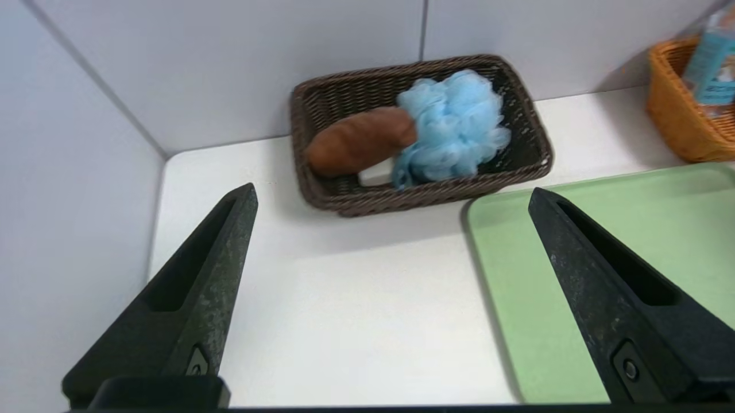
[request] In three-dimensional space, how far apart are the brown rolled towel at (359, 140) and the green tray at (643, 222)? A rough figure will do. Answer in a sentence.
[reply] My estimate is 387mm.
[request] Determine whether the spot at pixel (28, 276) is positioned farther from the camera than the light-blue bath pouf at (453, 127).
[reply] no
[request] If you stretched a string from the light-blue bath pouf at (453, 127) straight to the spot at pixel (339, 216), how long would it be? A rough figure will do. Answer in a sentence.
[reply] I'd say 193mm.
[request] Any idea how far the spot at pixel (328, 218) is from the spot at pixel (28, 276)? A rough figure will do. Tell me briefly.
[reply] Best guess: 315mm.
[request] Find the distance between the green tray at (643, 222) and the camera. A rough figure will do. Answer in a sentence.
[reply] I'd estimate 480mm.
